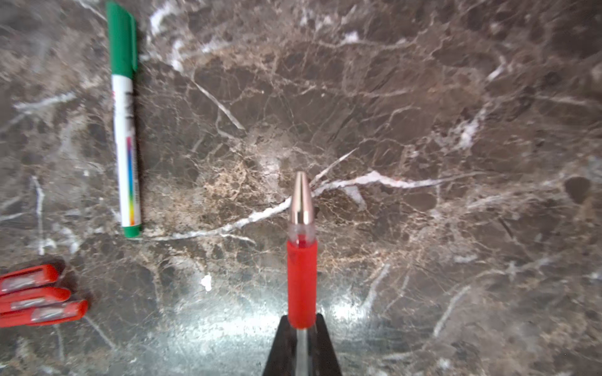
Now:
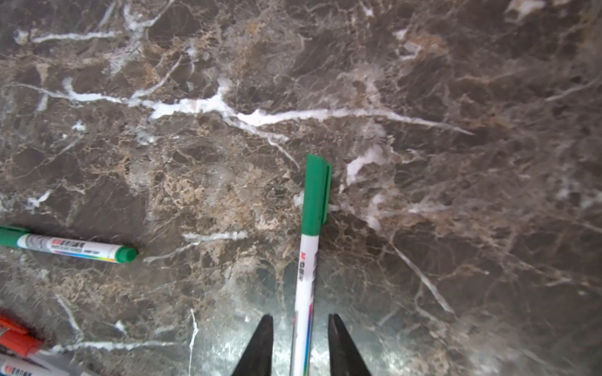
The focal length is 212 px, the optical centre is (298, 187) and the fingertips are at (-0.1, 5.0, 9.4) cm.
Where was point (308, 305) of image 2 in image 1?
[125, 137]
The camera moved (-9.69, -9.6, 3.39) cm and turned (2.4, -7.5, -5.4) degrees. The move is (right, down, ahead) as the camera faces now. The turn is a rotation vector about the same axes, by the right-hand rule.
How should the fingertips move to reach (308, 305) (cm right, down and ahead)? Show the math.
Same point in image 1: (125, 137)
Lens distortion: small
Corrected for the turn = (125, 137) rotated by (-2.4, 7.5, 5.4) degrees = (173, 137)
Shift in y = 137 − 305 = -168 px
Pixels from centre = 137 − 187 = -50 px
Depth = (focal length × move down − pixels from centre × move ahead) / shift = (212 × (-9.6) − (-50) × 3.39) / (-168) = (-2035.2 − (-169.5)) / (-168) = -1865.7 / (-168) = 11.1 cm
Right of the camera ≈ 0.5 cm
Down from the camera ≈ 5.8 cm
Offset = (right, down, depth) − fingertips = (0.5, 5.8, 11.1) − (-0.1, 5.0, 9.4) = (0.6, 0.8, 1.7) cm
Between the fingers? maybe
